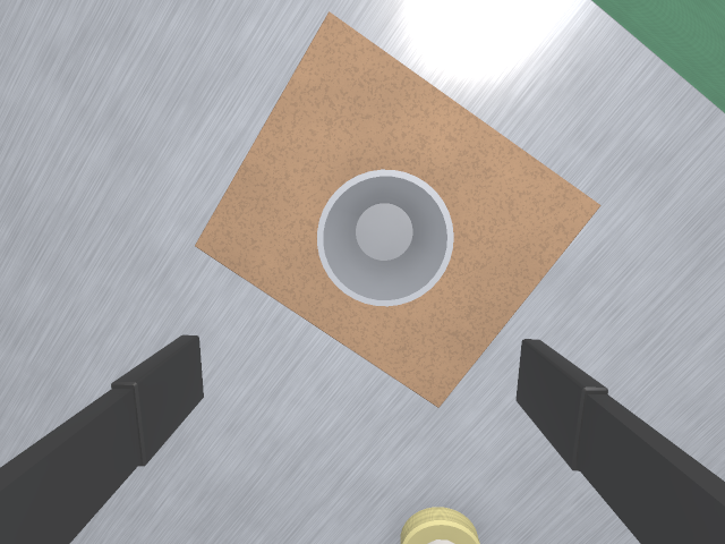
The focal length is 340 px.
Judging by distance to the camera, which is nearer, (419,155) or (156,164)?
(419,155)

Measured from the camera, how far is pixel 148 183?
1.139 feet

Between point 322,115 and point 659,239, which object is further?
point 659,239

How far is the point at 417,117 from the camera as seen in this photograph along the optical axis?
0.748 ft

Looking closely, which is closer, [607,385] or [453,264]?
[453,264]

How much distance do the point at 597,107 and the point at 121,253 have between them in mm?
492

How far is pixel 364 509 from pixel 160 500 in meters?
0.247

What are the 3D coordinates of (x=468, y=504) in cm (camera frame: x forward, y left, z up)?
(38.6, -12.1, -26.5)

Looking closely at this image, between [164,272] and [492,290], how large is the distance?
1.072 ft

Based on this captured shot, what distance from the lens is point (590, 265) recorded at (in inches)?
13.16

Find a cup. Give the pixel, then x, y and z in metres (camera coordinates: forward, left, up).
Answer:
(385, 237), at (0.239, -0.016, 0.024)

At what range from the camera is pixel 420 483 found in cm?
38.5

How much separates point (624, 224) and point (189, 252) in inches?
17.14

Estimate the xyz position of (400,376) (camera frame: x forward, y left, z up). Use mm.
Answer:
(259, -29, -80)

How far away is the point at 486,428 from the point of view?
0.370 m

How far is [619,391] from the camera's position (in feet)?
1.160

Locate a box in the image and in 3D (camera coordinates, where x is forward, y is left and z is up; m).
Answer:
(424, 137), at (0.230, -0.042, 0.091)

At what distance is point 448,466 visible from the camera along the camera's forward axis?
1.246 ft

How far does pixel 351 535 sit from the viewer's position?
402mm
